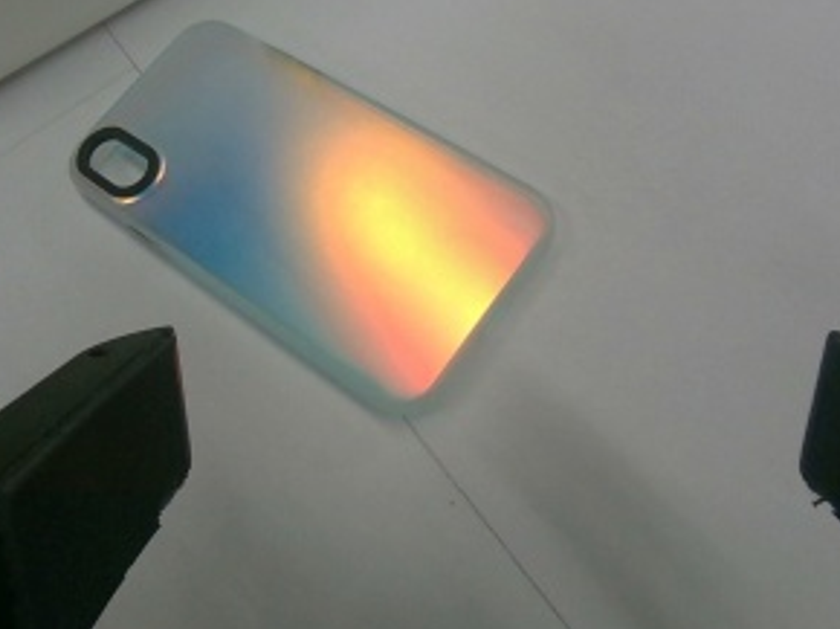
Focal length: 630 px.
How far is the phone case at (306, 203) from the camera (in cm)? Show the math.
Actual size ≈ 7.3 cm
Edges: (235, 303), (376, 105)
Size in the image = √((376 − 235)² + (303 − 105)²) = 243 px
Depth = focal length × actual size ÷ size in the image = 630 × 7.3 ÷ 243 = 18.9 cm
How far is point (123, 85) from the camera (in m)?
0.221
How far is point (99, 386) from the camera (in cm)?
7.4
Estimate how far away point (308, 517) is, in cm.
16.0
